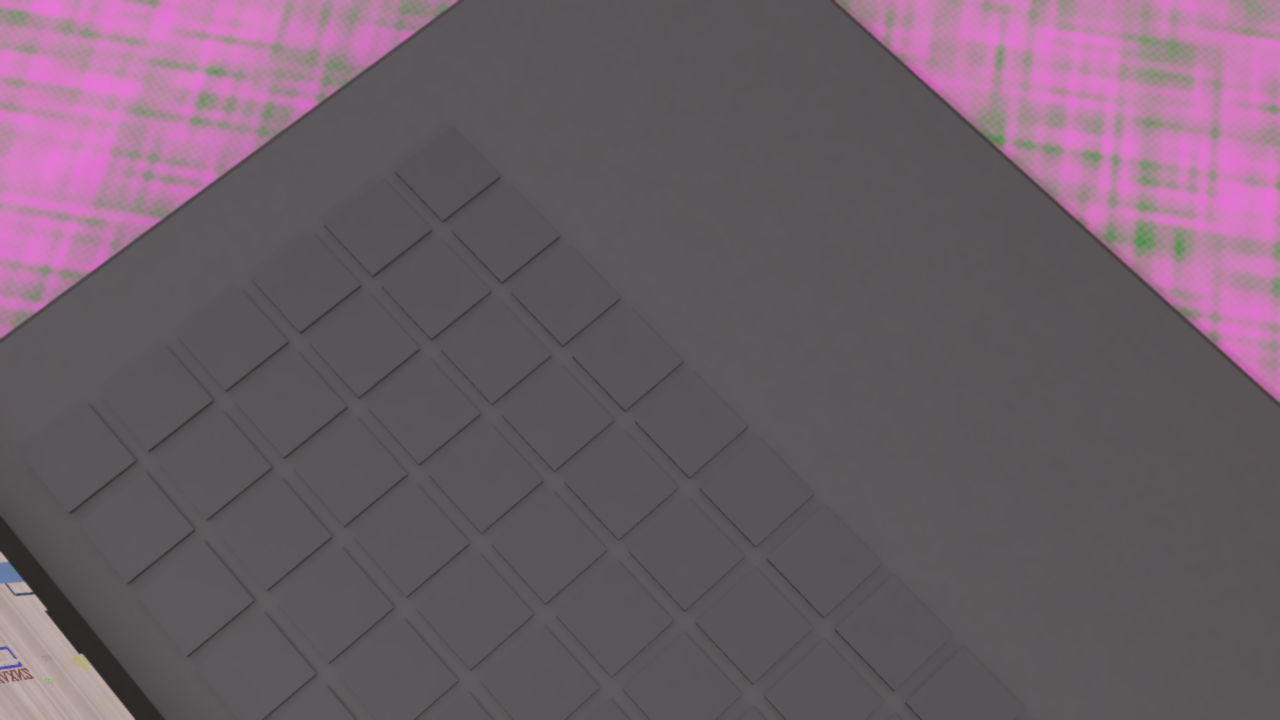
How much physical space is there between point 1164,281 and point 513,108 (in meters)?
0.147

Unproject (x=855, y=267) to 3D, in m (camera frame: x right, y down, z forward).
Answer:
(0.045, -0.019, 0.353)

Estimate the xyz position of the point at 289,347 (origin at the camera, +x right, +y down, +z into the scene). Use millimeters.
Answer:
(-72, -3, 344)

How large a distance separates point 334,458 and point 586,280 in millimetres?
63

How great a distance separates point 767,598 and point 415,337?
89 millimetres

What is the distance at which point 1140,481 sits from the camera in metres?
0.337

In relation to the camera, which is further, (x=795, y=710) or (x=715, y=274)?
(x=715, y=274)

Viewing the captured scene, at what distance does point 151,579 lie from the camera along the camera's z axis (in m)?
0.325

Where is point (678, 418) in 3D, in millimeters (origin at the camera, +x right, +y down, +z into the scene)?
(8, 12, 339)

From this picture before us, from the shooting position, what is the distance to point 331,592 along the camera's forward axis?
32.4 centimetres

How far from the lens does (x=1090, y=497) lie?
1.102 ft

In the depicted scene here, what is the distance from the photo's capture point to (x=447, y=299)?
1.140 feet

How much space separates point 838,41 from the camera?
0.373 m

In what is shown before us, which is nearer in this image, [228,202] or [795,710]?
[795,710]

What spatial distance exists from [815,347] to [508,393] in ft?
0.209

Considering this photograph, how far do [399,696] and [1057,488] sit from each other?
135 millimetres

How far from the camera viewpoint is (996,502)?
13.19 inches

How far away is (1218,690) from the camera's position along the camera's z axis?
1.057ft

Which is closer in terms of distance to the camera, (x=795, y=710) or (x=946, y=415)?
(x=795, y=710)

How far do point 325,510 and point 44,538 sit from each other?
54 millimetres

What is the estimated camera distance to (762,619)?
12.76 inches
